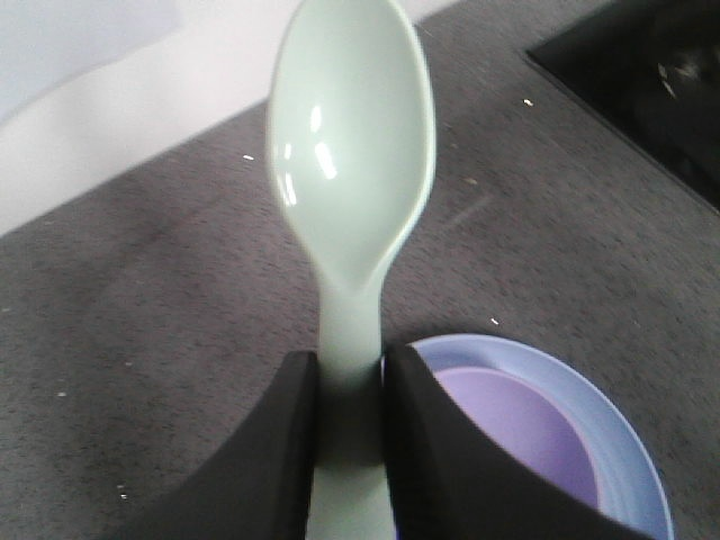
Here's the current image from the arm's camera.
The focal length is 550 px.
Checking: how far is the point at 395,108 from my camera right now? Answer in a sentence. It's roughly 4.4 inches from the lens.
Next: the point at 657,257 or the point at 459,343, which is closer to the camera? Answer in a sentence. The nearer one is the point at 459,343.
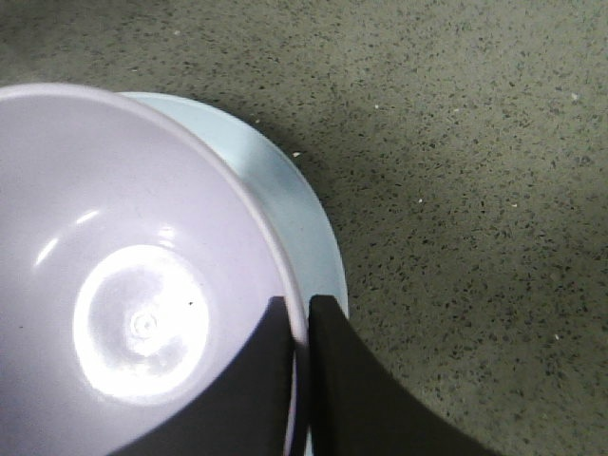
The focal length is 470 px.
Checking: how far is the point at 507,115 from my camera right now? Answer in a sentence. It's roughly 10.4 inches from the lens.
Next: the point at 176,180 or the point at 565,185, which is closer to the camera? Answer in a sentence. The nearer one is the point at 176,180.
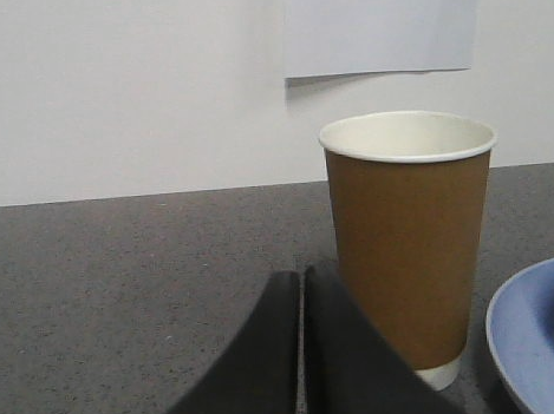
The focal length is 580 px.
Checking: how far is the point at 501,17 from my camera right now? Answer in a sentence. It's roughly 23.2 inches from the lens.
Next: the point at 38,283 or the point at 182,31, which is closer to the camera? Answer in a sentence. The nearer one is the point at 38,283.
